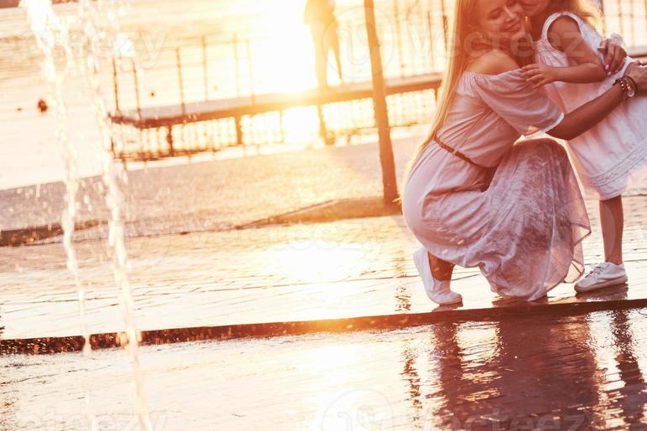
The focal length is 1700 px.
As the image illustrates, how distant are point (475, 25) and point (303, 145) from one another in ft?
45.9

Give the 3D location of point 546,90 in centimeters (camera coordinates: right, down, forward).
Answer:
(108, -60, 818)

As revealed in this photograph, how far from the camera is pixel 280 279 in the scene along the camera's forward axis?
394 inches

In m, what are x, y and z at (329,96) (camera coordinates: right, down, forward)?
(0.10, -1.82, 26.09)

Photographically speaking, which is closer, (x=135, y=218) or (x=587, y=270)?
(x=587, y=270)

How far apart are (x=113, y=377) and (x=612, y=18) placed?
1397 inches

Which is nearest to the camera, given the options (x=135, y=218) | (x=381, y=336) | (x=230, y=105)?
(x=381, y=336)

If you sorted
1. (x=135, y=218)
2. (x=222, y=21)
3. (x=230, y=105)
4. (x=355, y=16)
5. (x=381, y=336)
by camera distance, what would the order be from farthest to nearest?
(x=222, y=21)
(x=355, y=16)
(x=230, y=105)
(x=135, y=218)
(x=381, y=336)

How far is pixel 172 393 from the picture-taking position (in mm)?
7325

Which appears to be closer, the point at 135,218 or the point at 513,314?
the point at 513,314

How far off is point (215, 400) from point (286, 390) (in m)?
0.29

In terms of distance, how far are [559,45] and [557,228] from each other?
0.88 metres

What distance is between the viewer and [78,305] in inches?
388

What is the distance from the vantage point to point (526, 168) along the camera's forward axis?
8.26 metres

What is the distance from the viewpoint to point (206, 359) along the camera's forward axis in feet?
26.4

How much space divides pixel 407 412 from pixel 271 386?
982 millimetres

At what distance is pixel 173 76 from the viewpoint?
36913 mm

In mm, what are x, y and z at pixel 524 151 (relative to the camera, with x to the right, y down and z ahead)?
(987, -314, 8345)

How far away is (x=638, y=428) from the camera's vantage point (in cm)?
568

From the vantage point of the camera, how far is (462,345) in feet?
24.9

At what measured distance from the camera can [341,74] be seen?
1103 inches

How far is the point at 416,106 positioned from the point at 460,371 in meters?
19.9

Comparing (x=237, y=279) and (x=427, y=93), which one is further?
(x=427, y=93)
